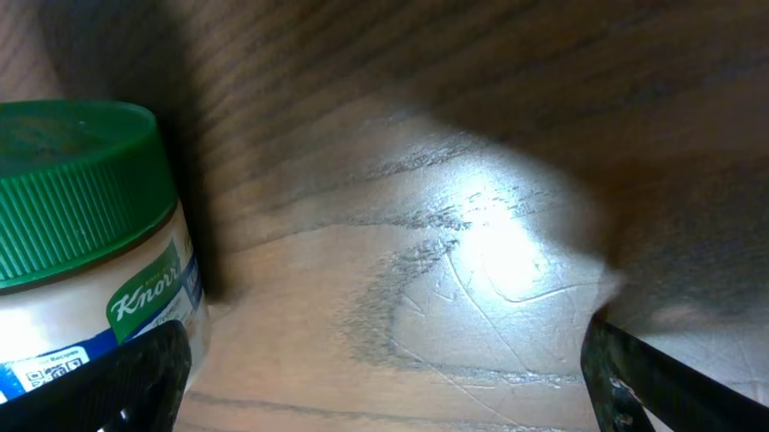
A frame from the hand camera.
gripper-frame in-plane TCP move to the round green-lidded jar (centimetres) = left by 6.2 / up by 2.2
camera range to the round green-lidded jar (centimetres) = 8.5
